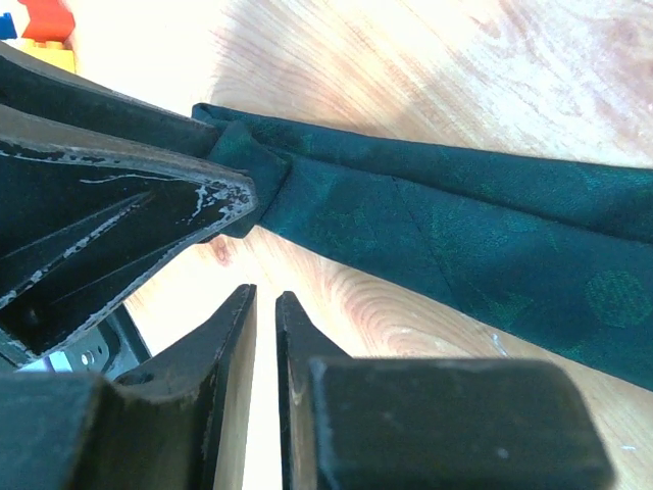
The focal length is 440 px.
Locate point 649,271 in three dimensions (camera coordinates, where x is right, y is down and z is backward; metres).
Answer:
(0.070, 0.006, -0.103)

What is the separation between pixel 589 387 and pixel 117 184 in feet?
0.446

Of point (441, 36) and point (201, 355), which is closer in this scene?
point (201, 355)

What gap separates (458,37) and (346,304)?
0.314 ft

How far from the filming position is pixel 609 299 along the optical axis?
0.356 ft

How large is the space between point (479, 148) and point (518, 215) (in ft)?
0.074

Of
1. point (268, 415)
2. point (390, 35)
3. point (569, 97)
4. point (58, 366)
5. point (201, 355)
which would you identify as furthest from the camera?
point (58, 366)

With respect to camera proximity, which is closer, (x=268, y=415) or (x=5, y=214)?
(x=5, y=214)

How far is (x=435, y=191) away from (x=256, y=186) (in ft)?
0.205

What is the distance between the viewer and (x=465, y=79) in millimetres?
124

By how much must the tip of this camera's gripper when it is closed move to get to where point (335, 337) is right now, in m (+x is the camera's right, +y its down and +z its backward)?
(0.024, 0.020, -0.028)

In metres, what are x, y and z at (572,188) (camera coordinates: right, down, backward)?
(0.059, -0.014, -0.112)

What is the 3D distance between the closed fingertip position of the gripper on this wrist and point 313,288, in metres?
0.032

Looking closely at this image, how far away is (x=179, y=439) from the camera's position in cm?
5.0

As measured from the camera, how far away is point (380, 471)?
0.097 ft

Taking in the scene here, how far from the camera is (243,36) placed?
168 mm

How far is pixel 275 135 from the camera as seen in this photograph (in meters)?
0.161

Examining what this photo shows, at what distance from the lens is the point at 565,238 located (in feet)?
0.365

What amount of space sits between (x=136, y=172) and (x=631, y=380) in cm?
13.2

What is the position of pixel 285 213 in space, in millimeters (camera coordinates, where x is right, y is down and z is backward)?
(-16, -12, -163)

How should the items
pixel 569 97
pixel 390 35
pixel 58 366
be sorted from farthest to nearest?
pixel 58 366
pixel 390 35
pixel 569 97

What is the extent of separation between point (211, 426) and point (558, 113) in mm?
107

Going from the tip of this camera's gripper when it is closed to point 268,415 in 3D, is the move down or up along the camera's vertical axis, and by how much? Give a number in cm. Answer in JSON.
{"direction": "down", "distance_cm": 6.7}

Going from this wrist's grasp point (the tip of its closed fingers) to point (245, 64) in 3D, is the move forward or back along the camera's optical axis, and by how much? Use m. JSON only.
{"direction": "forward", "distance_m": 0.023}

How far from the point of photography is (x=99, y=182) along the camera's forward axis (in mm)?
105

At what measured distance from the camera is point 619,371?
0.112 metres

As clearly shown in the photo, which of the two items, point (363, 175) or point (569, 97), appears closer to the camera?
point (569, 97)
